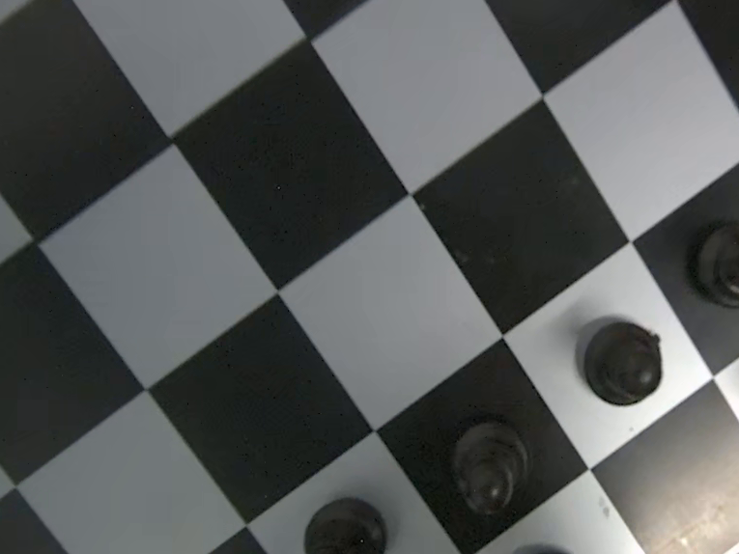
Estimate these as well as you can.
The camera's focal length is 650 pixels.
Question: Need the camera-distance difference: the spot at pixel column 127, row 432 minus the spot at pixel column 655, row 203. Tell me briefly.
Answer: by 2.3 cm

Question: Give me the depth of the spot at pixel column 461, row 46. Tell me briefly.
Answer: I'd estimate 13.3 cm.

Question: Depth to the spot at pixel column 420, row 50, please. Tell me briefly.
Answer: I'd estimate 13.4 cm.

Question: I'd like the distance from the camera to the spot at pixel column 571, row 345. Tell me briefly.
Answer: 12.6 cm, roughly.

